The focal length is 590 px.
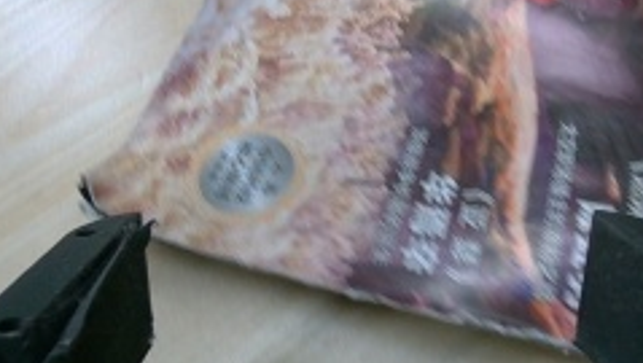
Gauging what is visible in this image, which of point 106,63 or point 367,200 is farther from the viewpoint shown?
point 106,63

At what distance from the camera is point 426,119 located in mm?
145

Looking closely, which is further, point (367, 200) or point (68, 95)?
point (68, 95)

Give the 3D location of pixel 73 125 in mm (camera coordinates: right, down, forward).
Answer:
(-73, -17, 172)

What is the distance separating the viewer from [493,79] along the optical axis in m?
0.147

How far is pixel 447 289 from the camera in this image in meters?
0.123

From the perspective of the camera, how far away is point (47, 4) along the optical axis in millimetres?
204

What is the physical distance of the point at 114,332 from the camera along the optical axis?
0.266ft

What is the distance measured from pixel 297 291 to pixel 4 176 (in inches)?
3.74

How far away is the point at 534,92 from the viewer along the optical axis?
144 millimetres

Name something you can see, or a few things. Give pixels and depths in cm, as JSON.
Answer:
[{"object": "magazine", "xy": [450, 108], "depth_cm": 14.5}]

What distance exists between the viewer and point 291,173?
0.135m

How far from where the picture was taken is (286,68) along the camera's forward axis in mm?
156

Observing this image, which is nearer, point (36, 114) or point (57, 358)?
point (57, 358)

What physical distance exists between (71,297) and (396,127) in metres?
0.091

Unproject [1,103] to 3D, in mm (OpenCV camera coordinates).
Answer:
(-100, -24, 182)

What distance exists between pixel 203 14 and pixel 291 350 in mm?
103

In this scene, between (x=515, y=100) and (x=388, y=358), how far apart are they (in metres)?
0.069
